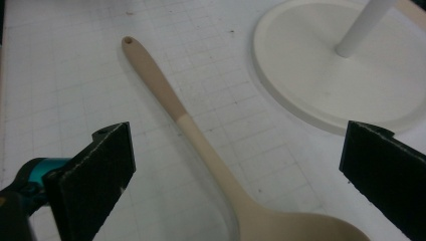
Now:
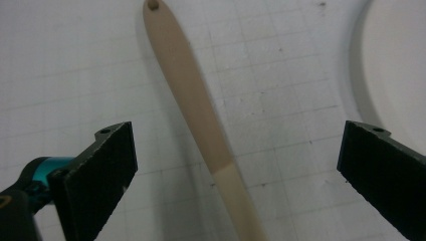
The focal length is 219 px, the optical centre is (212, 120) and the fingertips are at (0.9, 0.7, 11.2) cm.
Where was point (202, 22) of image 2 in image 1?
[160, 48]
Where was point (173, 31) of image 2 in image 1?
[143, 53]
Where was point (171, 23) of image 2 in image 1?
[141, 49]
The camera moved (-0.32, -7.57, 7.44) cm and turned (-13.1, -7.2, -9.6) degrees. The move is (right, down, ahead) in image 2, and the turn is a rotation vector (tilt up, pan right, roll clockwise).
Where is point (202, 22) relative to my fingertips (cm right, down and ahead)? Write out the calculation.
In image 1: (160, 48)
Lens distortion: small
With the camera's turn undone = (160, 48) rotated by (13.1, 7.2, 9.6) degrees = (202, -17)
Disparity in y = -17 − 22 = -39 px
Pixels from centre = -17 − 120 = -137 px
Depth = (focal length × move down − pixels from centre × move ahead) / disparity = (219 × (-7.57) − (-137) × 7.44) / (-39) = (-1657.83 − (-1019.28)) / (-39) = -638.55 / (-39) = 16.4 cm
Right of the camera = (x − centre x) × depth / focal length = (202 − 212) × 16.4 / 219 = -0.7 cm
Down from the camera = (y − centre y) × depth / focal length = (22 − 120) × 16.4 / 219 = -7.3 cm
Offset = (right, down, depth) − fingertips = (-0.7, -7.3, 16.4) − (0.9, 0.7, 11.2) = (-1.6, -8.0, 5.2) cm
Between the fingers? no
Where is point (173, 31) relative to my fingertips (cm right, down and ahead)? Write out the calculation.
In image 1: (143, 53)
Lens distortion: small
With the camera's turn undone = (143, 53) rotated by (13.1, 7.2, 9.6) degrees = (184, -13)
Disparity in y = -13 − 31 = -44 px
Pixels from centre = -13 − 120 = -133 px
Depth = (focal length × move down − pixels from centre × move ahead) / disparity = (219 × (-7.57) − (-133) × 7.44) / (-44) = (-1657.83 − (-989.52)) / (-44) = -668.31 / (-44) = 15.2 cm
Right of the camera = (x − centre x) × depth / focal length = (173 − 212) × 15.2 / 219 = -2.7 cm
Down from the camera = (y − centre y) × depth / focal length = (31 − 120) × 15.2 / 219 = -6.2 cm
Offset = (right, down, depth) − fingertips = (-2.7, -6.2, 15.2) − (0.9, 0.7, 11.2) = (-3.6, -6.9, 4.0) cm
Between the fingers? no
